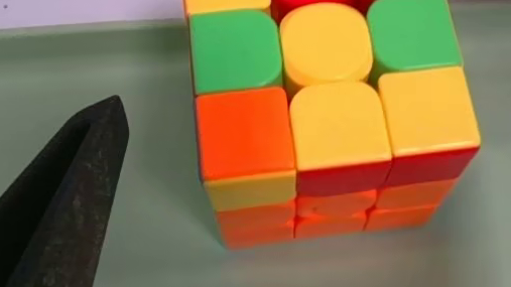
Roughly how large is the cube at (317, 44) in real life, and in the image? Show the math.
Physical size: about 1.9 cm
Edges: (282, 48), (370, 39)
Size in the image = sqrt((370 - 282)^2 + (48 - 39)^2) = 88 px
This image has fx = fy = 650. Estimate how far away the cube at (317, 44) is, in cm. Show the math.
Depth = focal length * physical size / size in the image = 650 * 1.9 / 88 = 14.0 cm
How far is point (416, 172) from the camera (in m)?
0.14
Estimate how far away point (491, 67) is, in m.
0.20
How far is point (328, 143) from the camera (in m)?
0.13
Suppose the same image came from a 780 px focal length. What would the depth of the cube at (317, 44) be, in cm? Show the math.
Depth = focal length * physical size / size in the image = 780 * 1.9 / 88 = 16.8 cm
